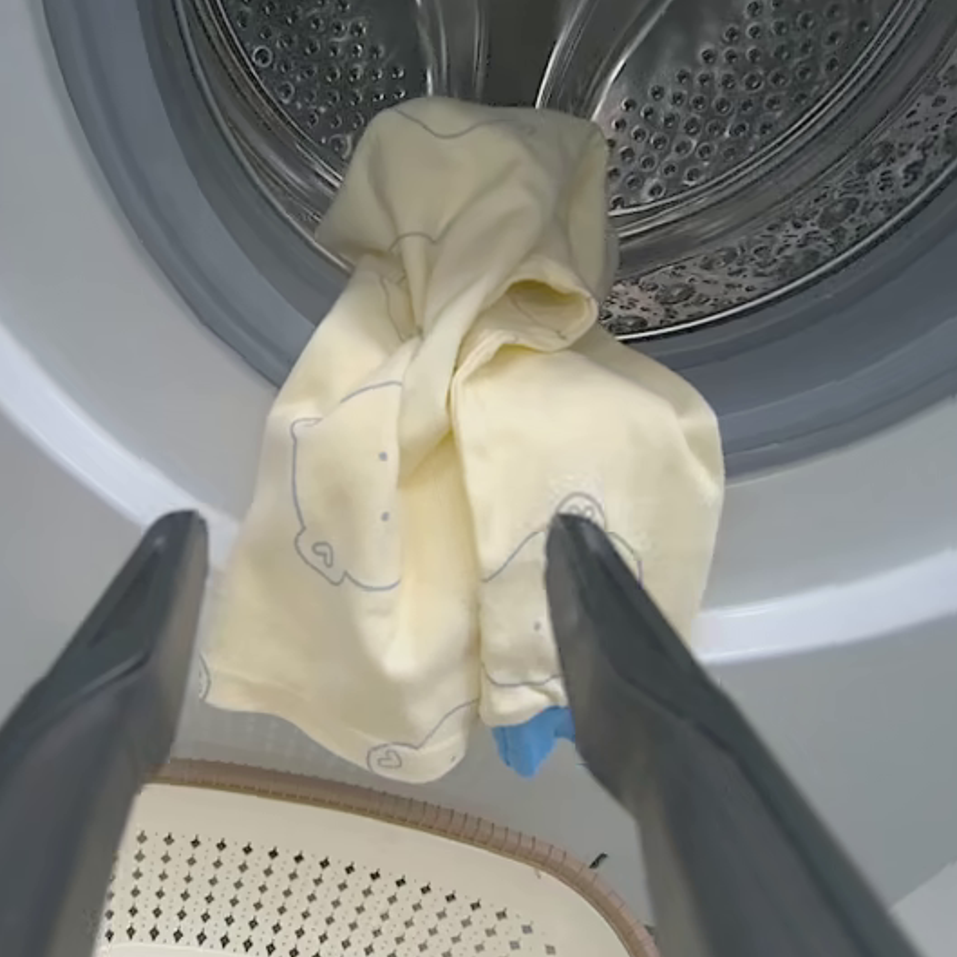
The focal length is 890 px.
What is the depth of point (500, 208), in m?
0.327
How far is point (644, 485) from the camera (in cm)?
29.7
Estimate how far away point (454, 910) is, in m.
0.411
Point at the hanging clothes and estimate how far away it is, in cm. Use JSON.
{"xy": [462, 447], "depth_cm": 28.8}
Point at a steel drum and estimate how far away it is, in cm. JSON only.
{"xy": [809, 17], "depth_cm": 53.2}
